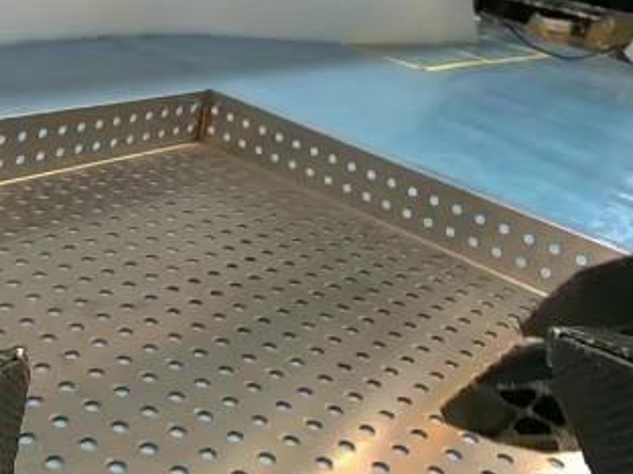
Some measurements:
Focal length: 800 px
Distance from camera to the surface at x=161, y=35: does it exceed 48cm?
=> yes
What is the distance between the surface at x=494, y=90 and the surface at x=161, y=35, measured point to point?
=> approx. 36.8cm
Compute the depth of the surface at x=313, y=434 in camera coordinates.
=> approx. 29.8cm
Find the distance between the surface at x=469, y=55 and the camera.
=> approx. 109.0cm
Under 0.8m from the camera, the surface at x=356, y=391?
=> yes
